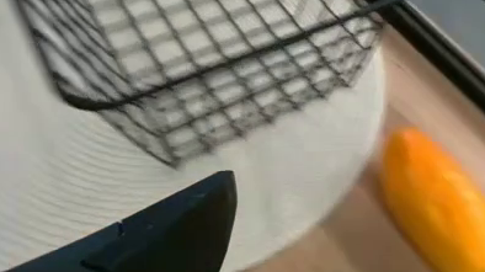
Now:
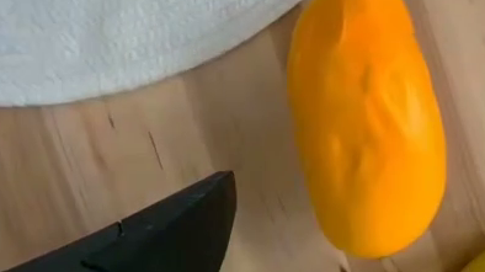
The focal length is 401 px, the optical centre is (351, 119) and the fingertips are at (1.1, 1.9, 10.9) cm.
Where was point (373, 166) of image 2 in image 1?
[457, 212]
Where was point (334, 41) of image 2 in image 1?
[406, 161]
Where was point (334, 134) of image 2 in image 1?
[430, 204]
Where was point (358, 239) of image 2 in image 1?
[463, 258]
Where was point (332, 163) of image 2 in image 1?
[435, 220]
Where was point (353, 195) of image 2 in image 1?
[453, 232]
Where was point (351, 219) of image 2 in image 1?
[456, 246]
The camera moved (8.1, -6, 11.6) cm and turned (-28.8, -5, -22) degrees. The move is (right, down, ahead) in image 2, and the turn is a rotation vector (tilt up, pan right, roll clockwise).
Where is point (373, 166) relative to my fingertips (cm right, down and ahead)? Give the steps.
In image 1: (457, 212)
Lens distortion: small
Without the rotation = (457, 212) rotated by (28.8, 5, 22) degrees = (489, 52)
Parallax in x = 489 − 373 = 116 px
Pixels from centre = 489 − 351 = 138 px
Depth = (focal length × move right − pixels from centre × move ahead) ÷ parallax = (401 × 8.1 − 138 × 11.6) ÷ 116 = (3248.1 − 1600.8) ÷ 116 = 1647.3 ÷ 116 = 14.2 cm
Right of the camera = (x − centre x) × depth ÷ focal length = (373 − 351) × 14.2 ÷ 401 = 0.8 cm
Down from the camera = (y − centre y) × depth ÷ focal length = (166 − 119) × 14.2 ÷ 401 = 1.7 cm
Offset = (right, down, depth) − fingertips = (0.8, 1.7, 14.2) − (1.1, 1.9, 10.9) = (-0.3, -0.2, 3.3) cm
Between the fingers? no
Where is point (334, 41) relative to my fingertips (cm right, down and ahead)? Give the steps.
In image 1: (406, 161)
Lens distortion: small
Without the rotation = (406, 161) rotated by (28.8, 5, 22) degrees = (466, -18)
Parallax in x = 466 − 334 = 132 px
Pixels from centre = 466 − 351 = 115 px
Depth = (focal length × move right − pixels from centre × move ahead) ÷ parallax = (401 × 8.1 − 115 × 11.6) ÷ 132 = (3248.1 − 1334) ÷ 132 = 1914.1 ÷ 132 = 14.5 cm
Right of the camera = (x − centre x) × depth ÷ focal length = (334 − 351) × 14.5 ÷ 401 = -0.6 cm
Down from the camera = (y − centre y) × depth ÷ focal length = (41 − 119) × 14.5 ÷ 401 = -2.8 cm
Offset = (right, down, depth) − fingertips = (-0.6, -2.8, 14.5) − (1.1, 1.9, 10.9) = (-1.7, -4.7, 3.6) cm
Between the fingers? no
